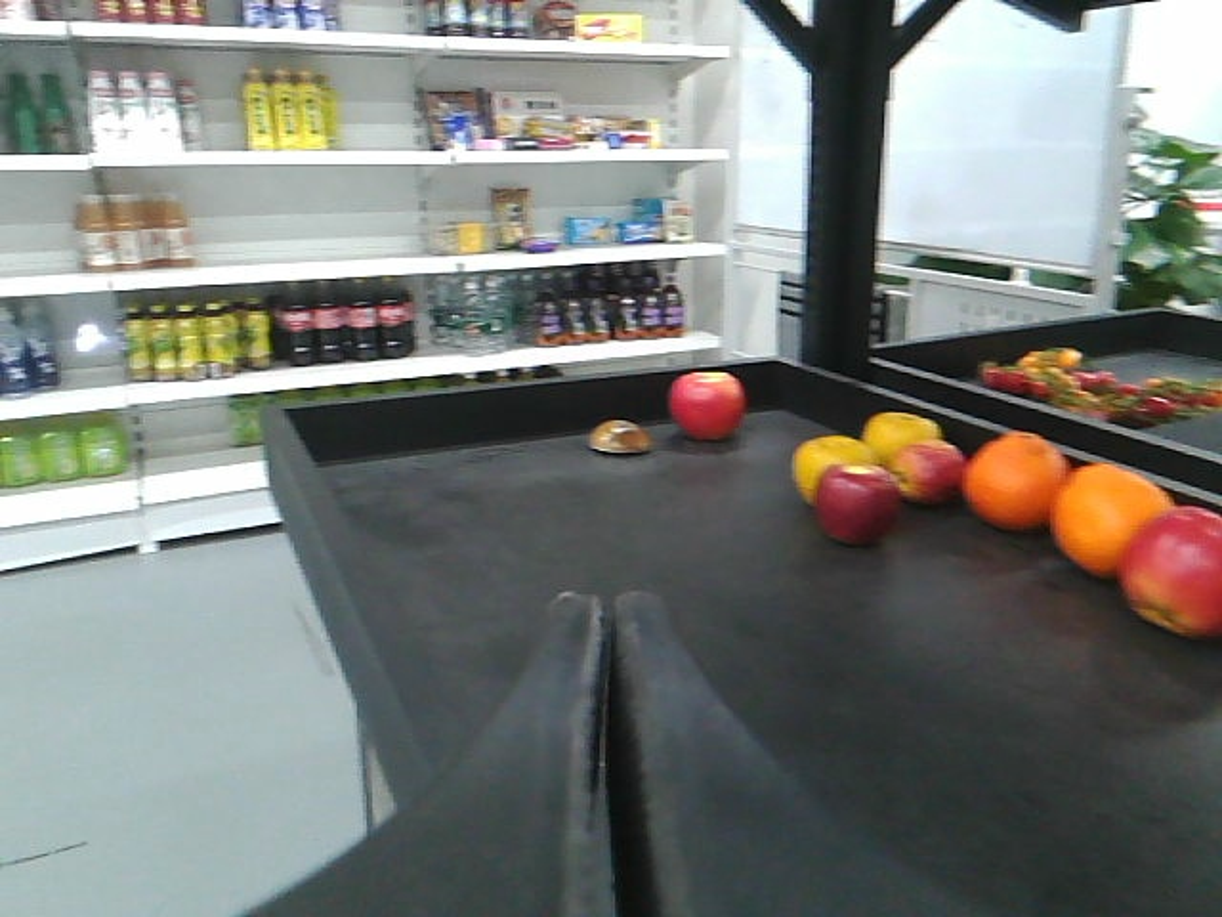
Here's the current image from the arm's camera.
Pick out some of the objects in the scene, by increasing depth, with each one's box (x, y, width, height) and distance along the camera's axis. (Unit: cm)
1. red apple: [1119, 506, 103, 132], 71.1 cm
2. orange fruit: [1050, 462, 124, 115], 81.1 cm
3. red apple: [815, 464, 86, 82], 87.4 cm
4. orange fruit: [962, 432, 107, 99], 90.5 cm
5. yellow apple: [792, 436, 84, 68], 97.3 cm
6. red apple: [890, 439, 76, 65], 97.6 cm
7. yellow apple: [861, 411, 82, 57], 105.1 cm
8. red apple: [668, 371, 79, 70], 117.8 cm
9. white bottle: [88, 71, 36, 82], 236.4 cm
10. white bottle: [141, 71, 42, 82], 242.4 cm
11. green bottle: [40, 73, 34, 82], 247.8 cm
12. yellow bottle: [242, 67, 35, 84], 249.8 cm
13. yellow bottle: [271, 69, 31, 82], 251.7 cm
14. yellow bottle: [296, 71, 32, 80], 256.9 cm
15. yellow bottle: [317, 75, 23, 74], 262.5 cm
16. dark soda bottle: [313, 285, 33, 78], 275.0 cm
17. dark soda bottle: [348, 281, 30, 80], 277.6 cm
18. dark soda bottle: [376, 277, 38, 82], 280.7 cm

